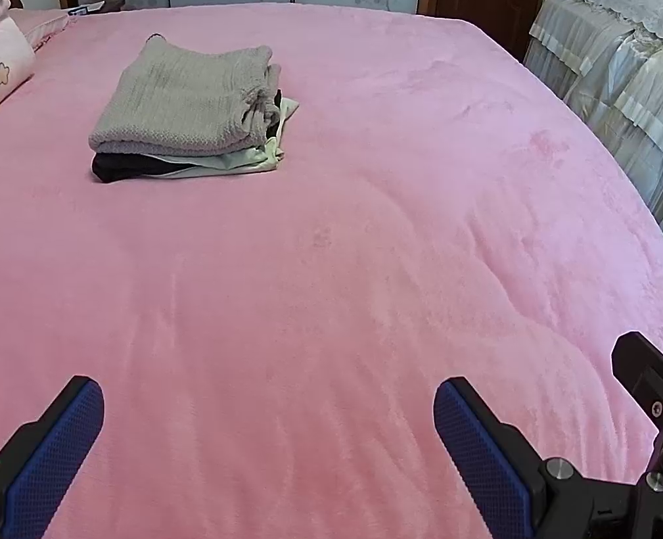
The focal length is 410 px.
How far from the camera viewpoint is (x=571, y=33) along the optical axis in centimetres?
135.0

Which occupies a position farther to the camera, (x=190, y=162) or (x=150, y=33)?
(x=150, y=33)

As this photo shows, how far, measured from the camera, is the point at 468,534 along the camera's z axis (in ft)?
0.87

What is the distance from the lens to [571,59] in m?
1.37

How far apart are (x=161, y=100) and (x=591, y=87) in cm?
155.0

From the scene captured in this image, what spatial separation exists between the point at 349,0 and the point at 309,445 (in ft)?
7.33

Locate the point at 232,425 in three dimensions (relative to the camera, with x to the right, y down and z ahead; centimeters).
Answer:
(-7.8, 12.9, 30.8)

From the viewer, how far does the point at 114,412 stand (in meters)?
0.30

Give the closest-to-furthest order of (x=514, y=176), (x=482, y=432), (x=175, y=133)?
(x=482, y=432)
(x=175, y=133)
(x=514, y=176)

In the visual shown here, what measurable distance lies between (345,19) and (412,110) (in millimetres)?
745

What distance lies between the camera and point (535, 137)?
2.395ft

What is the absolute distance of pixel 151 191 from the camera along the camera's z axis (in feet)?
1.63

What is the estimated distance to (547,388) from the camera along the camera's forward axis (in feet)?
1.18

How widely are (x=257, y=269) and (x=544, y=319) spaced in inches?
13.14

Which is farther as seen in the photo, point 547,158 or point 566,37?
point 566,37

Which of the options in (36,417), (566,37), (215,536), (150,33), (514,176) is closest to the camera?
(215,536)

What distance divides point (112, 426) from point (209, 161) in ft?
1.21

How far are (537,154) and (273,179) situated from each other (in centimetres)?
50.9

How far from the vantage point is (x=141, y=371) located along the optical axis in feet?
1.07

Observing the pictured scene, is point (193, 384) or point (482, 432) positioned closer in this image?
point (482, 432)

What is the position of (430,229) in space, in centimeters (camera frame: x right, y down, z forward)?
(12.6, -5.0, 49.7)

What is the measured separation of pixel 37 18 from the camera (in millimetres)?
1014

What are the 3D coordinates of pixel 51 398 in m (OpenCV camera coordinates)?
(-0.251, 0.121, 0.291)
